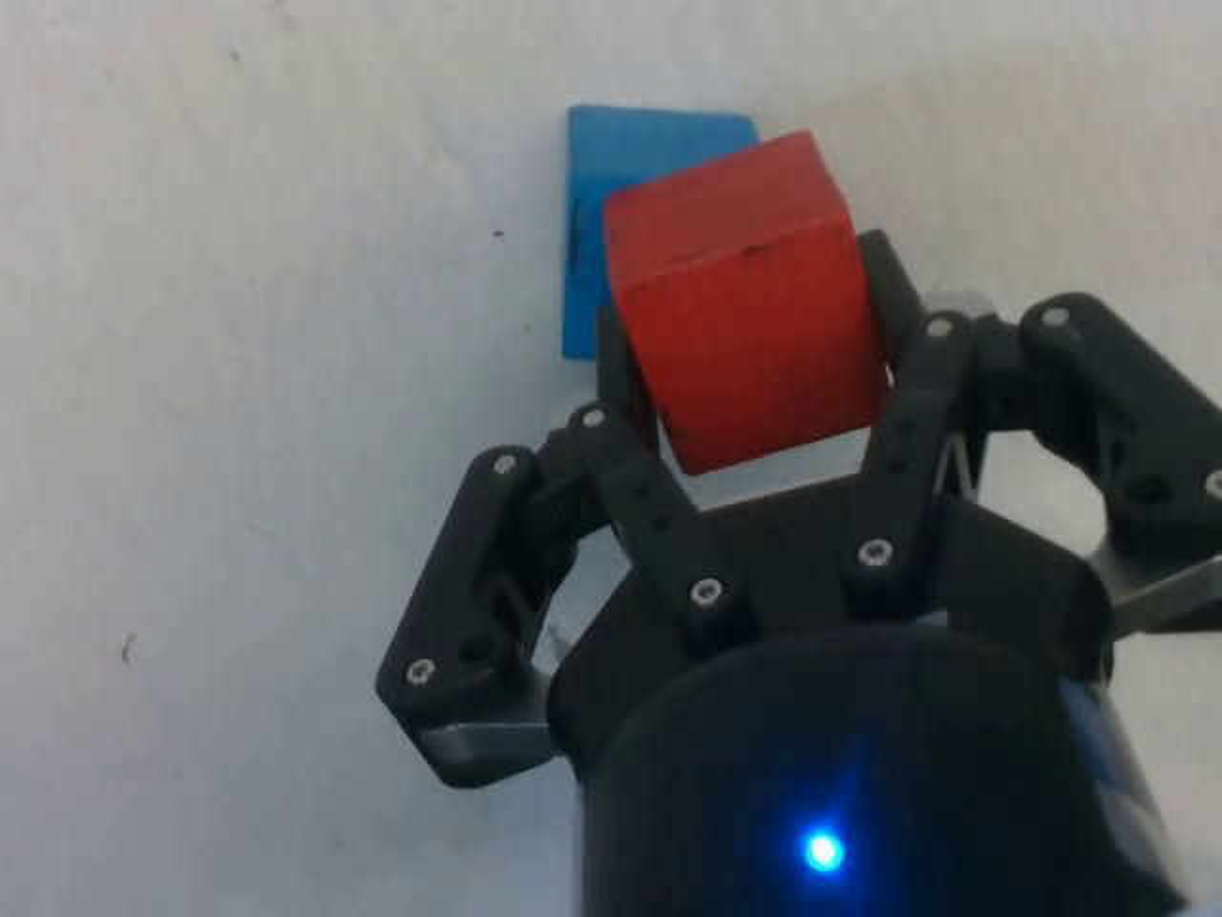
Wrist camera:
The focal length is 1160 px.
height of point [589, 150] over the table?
Approximately 1.3 inches

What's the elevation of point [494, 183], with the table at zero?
Approximately 0.0 inches

